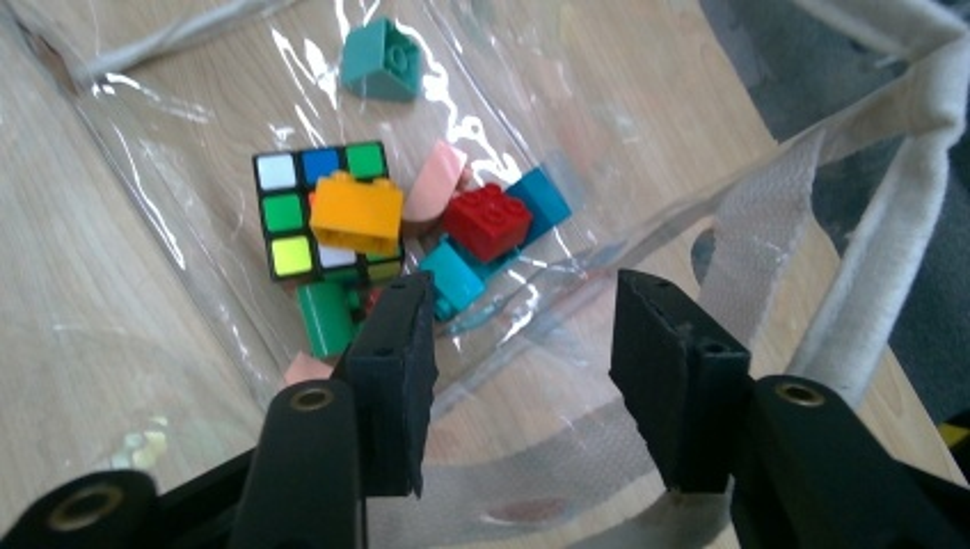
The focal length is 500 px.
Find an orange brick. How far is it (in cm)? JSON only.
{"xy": [355, 213], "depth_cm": 18.2}
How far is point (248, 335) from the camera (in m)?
0.249
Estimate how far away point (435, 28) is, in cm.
30.2
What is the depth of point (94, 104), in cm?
25.2
